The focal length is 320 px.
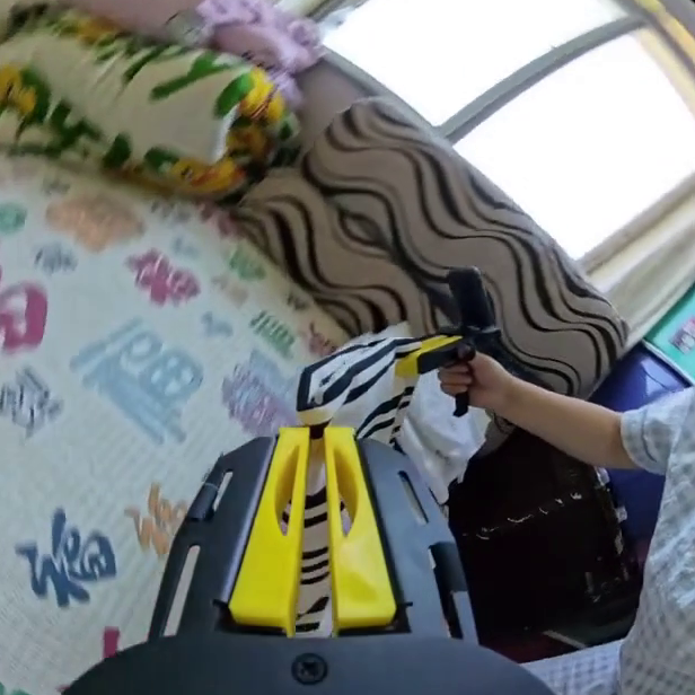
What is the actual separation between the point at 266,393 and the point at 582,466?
685 mm

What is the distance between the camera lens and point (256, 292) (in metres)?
0.608

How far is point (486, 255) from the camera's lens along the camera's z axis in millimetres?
708

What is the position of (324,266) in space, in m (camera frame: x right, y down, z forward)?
(-0.052, -0.191, 0.745)

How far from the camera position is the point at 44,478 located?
16.8 centimetres

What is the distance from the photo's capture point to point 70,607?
4.66 inches

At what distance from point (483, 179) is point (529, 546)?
0.870 meters

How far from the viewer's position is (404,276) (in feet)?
2.483

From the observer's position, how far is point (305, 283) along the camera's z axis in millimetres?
759

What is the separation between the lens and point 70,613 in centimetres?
11.5

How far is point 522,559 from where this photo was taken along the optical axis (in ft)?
1.884

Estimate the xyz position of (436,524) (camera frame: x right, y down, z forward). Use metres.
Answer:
(0.025, 0.046, 0.074)

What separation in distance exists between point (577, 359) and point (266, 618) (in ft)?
3.011

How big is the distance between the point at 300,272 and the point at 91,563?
69.1cm

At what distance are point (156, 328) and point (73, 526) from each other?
264 millimetres

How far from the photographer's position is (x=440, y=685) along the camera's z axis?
31 mm

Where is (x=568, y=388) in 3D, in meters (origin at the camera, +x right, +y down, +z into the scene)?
(0.611, 0.081, 0.759)

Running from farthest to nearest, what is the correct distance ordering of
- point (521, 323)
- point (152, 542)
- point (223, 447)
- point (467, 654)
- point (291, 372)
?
point (521, 323) > point (291, 372) > point (223, 447) > point (152, 542) > point (467, 654)

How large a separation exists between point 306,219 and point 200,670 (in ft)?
2.576

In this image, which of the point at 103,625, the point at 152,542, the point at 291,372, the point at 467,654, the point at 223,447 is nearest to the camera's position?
the point at 467,654

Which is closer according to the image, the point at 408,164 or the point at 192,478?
the point at 192,478

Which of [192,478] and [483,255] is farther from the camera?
[483,255]

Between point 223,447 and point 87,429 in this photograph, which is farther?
point 223,447
